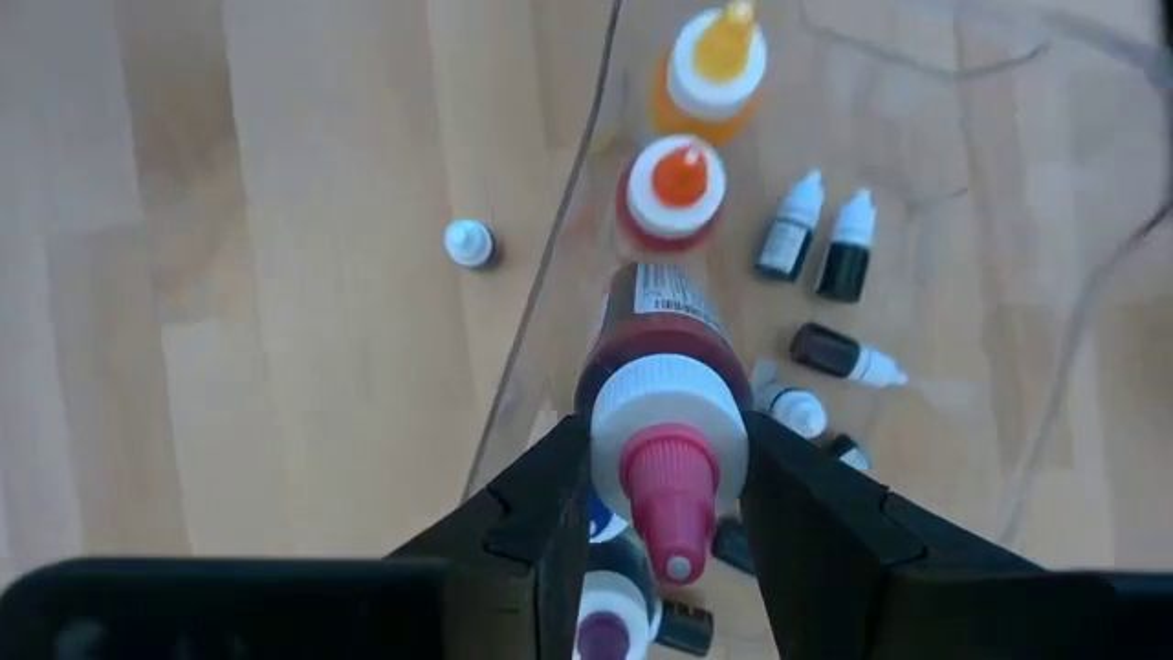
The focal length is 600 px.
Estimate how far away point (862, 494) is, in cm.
7.1
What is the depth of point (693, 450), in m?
0.09
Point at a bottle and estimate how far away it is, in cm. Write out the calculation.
Location: (849, 253)
Opposite edges: (836, 301), (867, 192)
Span in the image = √((867 − 836)² + (301 − 192)²) = 113 px
Real span ≈ 4.9 cm
Distance from the camera = focal length × real span ÷ span in the image = 600 × 4.9 ÷ 113 = 26.0 cm
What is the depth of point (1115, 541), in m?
0.27
